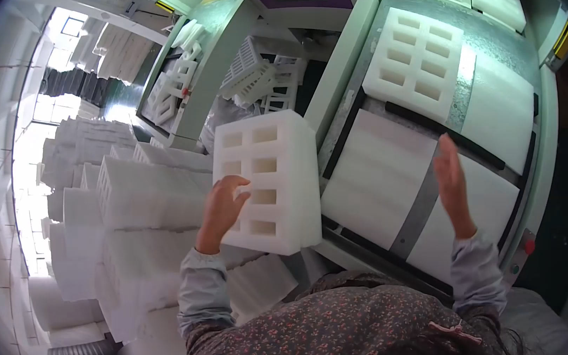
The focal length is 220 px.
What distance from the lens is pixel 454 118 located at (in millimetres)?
432

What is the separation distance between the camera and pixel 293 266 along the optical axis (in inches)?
57.96

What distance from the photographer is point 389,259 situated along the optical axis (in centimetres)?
49.7

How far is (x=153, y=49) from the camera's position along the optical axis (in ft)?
11.497

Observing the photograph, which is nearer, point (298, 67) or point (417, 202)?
point (417, 202)

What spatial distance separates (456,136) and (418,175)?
0.521ft

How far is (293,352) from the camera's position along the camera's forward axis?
0.173 meters

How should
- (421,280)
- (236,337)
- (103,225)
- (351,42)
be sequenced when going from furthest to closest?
(103,225), (351,42), (421,280), (236,337)

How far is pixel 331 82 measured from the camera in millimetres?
588

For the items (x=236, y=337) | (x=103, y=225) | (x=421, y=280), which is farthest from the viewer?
(x=103, y=225)

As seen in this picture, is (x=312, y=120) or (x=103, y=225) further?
(x=103, y=225)

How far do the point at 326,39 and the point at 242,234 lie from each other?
54.31 inches

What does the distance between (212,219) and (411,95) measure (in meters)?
0.530

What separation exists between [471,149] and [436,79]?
0.201 meters

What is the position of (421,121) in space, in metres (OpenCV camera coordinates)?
(0.361, -0.151, 0.476)

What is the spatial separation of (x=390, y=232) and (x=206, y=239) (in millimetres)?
433

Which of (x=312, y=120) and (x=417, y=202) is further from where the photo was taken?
(x=312, y=120)

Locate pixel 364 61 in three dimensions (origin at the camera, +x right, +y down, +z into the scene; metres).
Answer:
(0.247, -0.362, 0.567)

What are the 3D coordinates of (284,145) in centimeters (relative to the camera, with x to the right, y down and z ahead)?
(0.1, -6.6, 45.2)

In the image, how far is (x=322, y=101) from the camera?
0.603 m

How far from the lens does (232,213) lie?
1.268ft

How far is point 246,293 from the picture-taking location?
115.2cm

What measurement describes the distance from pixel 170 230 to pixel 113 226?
358mm
